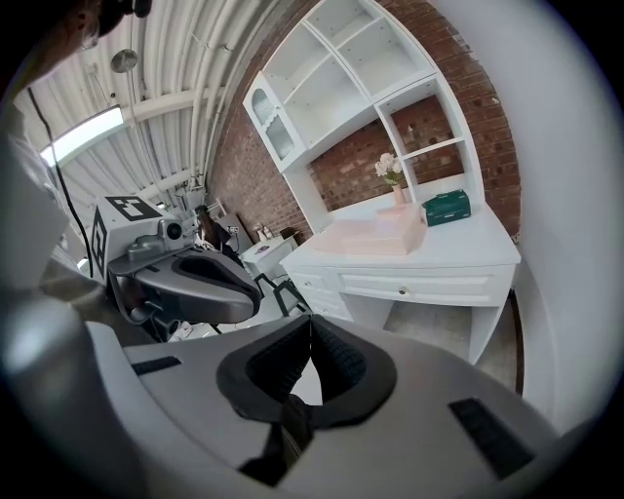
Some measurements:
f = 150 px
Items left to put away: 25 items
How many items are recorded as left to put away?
There are 25 items left to put away.

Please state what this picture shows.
The picture shows a wide-angle view from a gripper-mounted camera of a white desk with a shelving hutch standing against a brick wall.

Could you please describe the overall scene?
A white desk with drawers and a mostly empty hutch stands against a red brick wall, holding a pale pink box, a vase of flowers and a dark green box. Grey gripper hardware fills the foreground, and a second, similar device bearing black-and-white markers appears on the left. Overhead there is a white corrugated ceiling with pipes and a bright light fixture.

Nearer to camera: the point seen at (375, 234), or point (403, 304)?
The point seen at (375, 234) is nearer the lens.

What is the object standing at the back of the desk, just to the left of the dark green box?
It is a pink vase holding pale flowers.

